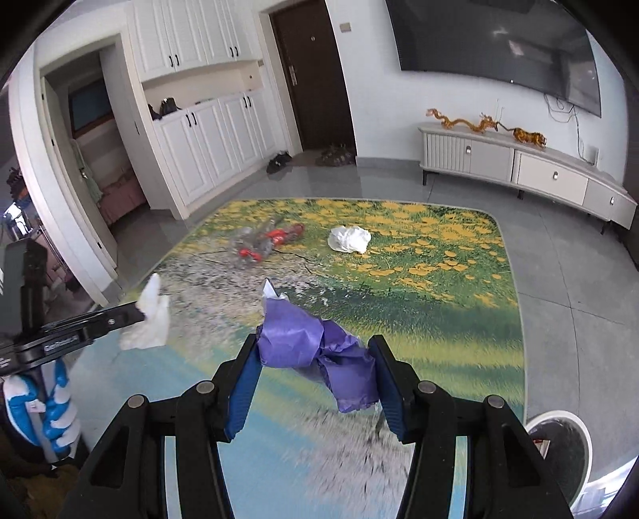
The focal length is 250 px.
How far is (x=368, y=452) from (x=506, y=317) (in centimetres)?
18.9

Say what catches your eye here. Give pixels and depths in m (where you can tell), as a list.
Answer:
- crumpled purple wrapper [316, 347]: 0.102 m
- round white-rimmed trash bin [559, 443]
- white crumpled wad [350, 238]: 0.305 m

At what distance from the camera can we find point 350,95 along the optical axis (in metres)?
1.525

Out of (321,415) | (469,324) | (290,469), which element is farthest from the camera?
(469,324)

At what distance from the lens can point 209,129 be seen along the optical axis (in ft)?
5.869

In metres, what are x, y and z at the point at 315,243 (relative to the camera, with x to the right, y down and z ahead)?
(0.001, -0.050, 0.359)

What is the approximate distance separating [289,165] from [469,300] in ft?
8.086

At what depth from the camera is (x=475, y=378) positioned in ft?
0.537

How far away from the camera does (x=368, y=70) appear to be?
129.8 centimetres

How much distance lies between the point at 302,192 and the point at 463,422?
177.3cm

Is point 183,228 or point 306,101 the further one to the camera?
point 306,101

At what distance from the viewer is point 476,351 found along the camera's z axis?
0.596 feet

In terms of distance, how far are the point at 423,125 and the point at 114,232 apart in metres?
3.593

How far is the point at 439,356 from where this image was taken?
0.623ft

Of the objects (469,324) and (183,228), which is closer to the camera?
(469,324)

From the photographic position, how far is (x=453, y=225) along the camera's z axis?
1.080ft

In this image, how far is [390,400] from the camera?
8.0cm

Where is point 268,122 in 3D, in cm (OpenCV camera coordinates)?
(-52.4, -175.5, 234.6)
